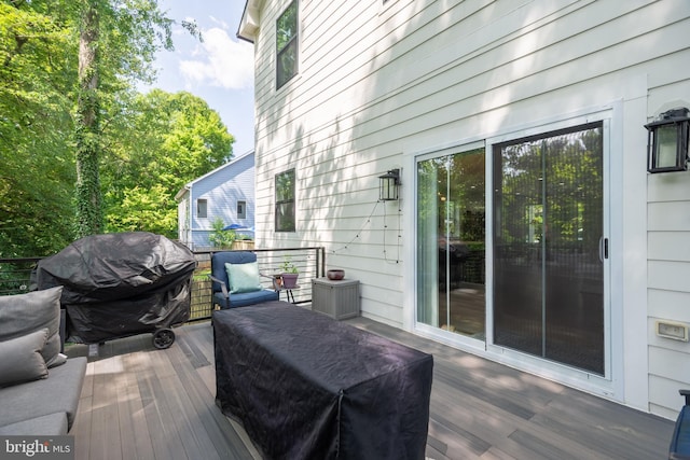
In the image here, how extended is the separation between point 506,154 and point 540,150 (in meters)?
0.32

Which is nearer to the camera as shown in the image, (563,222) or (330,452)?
(330,452)

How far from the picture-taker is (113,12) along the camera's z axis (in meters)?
6.90

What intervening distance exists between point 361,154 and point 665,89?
11.0 ft

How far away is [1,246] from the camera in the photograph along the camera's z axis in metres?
6.73

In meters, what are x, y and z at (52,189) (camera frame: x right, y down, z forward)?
(-6.35, -0.89, 6.96)

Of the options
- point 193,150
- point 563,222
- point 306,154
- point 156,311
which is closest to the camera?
point 563,222

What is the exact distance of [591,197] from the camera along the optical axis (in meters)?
2.56

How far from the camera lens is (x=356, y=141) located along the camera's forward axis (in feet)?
16.4

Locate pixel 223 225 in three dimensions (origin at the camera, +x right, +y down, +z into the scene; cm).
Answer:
(-618, -22, 1634)

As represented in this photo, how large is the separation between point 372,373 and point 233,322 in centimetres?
118

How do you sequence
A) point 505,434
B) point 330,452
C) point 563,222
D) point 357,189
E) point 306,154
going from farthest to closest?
point 306,154
point 357,189
point 563,222
point 505,434
point 330,452

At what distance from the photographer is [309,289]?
6.46 m

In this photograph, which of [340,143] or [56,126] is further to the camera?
[56,126]

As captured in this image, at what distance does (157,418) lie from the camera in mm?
2295

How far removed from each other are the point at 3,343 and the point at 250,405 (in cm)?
158

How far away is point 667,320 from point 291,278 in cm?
420

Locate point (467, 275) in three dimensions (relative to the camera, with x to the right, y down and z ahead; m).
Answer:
(1.34, 0.49, 3.51)

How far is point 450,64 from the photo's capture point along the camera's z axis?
3.58 m

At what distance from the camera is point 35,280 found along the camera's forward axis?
10.1 feet

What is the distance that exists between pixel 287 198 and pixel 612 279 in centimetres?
574

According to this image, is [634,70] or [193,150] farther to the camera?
[193,150]

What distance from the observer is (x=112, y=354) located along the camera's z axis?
3.49 meters
